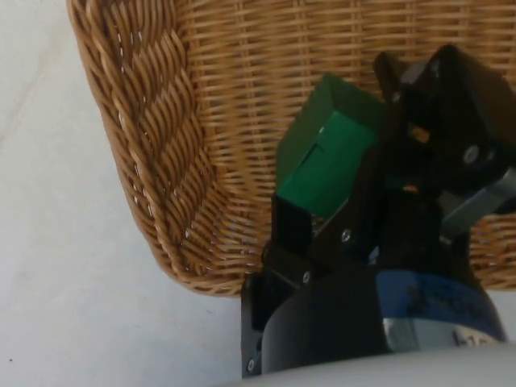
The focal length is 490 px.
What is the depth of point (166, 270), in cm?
27.3
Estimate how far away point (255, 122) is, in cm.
27.0
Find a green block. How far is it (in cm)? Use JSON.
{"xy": [325, 157], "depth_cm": 21.8}
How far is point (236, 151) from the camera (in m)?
0.28
